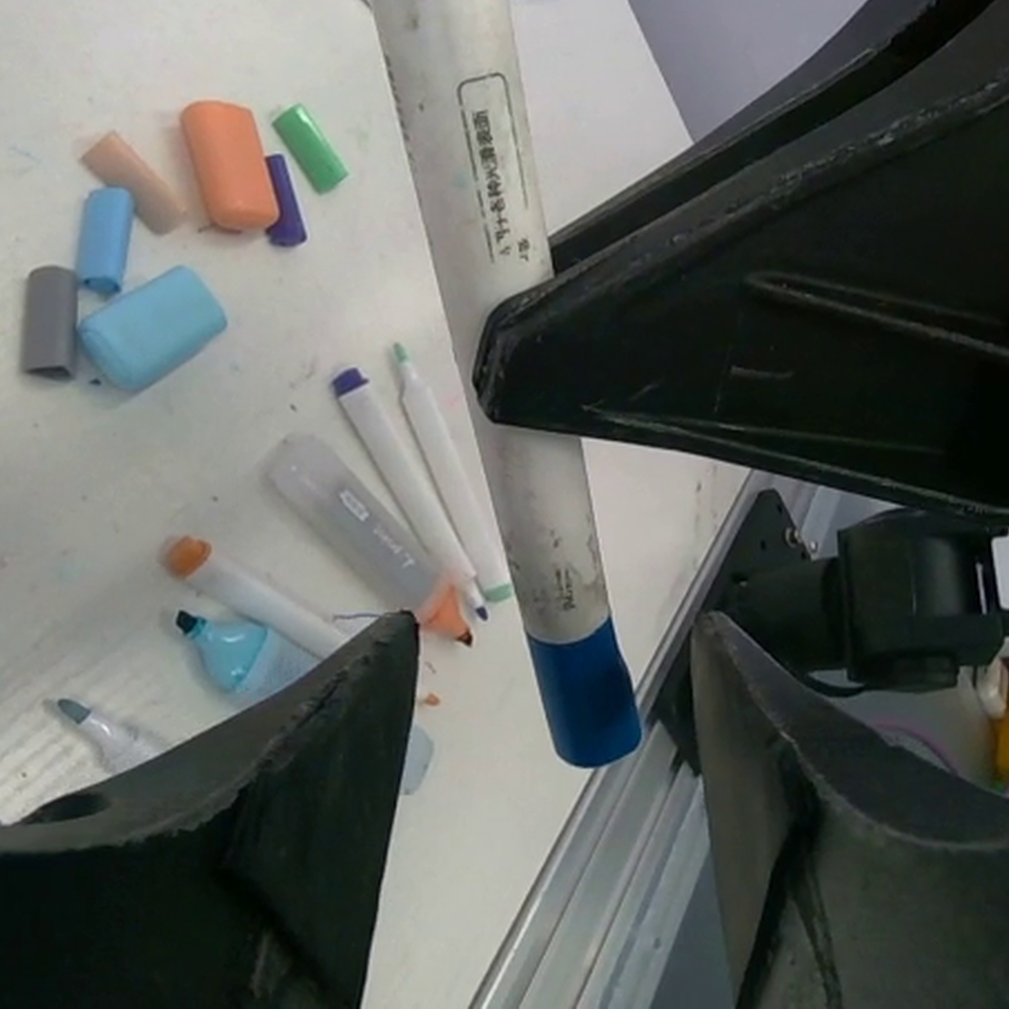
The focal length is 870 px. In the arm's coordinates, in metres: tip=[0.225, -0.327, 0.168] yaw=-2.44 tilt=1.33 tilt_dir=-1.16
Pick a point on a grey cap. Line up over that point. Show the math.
Grey cap: at (50, 306)
Spot straight below the gripper: (559, 624)
Offset right in the image ~ -0.047 m
Offset up in the image ~ 0.101 m
Image right, in the arm's axes = (cos(yaw), sin(yaw)) = (cos(-2.44), sin(-2.44)) = (-0.764, -0.645)
Image up, in the arm's axes = (-sin(yaw), cos(yaw)) = (0.645, -0.764)
Move = offset right * image right + offset up * image up = -0.047 * (-0.764, -0.645) + 0.101 * (0.645, -0.764) = (0.101, -0.047) m
Target = tip + move = (0.225, -0.327) + (0.101, -0.047) = (0.326, -0.374) m
Length of the move = sqrt(0.101**2 + (-0.047)**2) = 0.111 m
Lined up already (within 0.02 m)? 0.111 >= 0.02, so no
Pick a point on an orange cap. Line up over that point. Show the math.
Orange cap: at (183, 553)
Spot straight below the gripper: (559, 624)
Offset right in the image ~ 0.004 m
Offset up in the image ~ 0.041 m
Image right, in the arm's axes = (cos(yaw), sin(yaw)) = (cos(-2.44), sin(-2.44)) = (-0.764, -0.645)
Image up, in the arm's axes = (-sin(yaw), cos(yaw)) = (0.645, -0.764)
Move = offset right * image right + offset up * image up = 0.004 * (-0.764, -0.645) + 0.041 * (0.645, -0.764) = (0.023, -0.034) m
Target = tip + move = (0.225, -0.327) + (0.023, -0.034) = (0.248, -0.361) m
Length of the move = sqrt(0.023**2 + (-0.034)**2) = 0.041 m
Lined up already (within 0.02 m)? 0.041 >= 0.02, so no
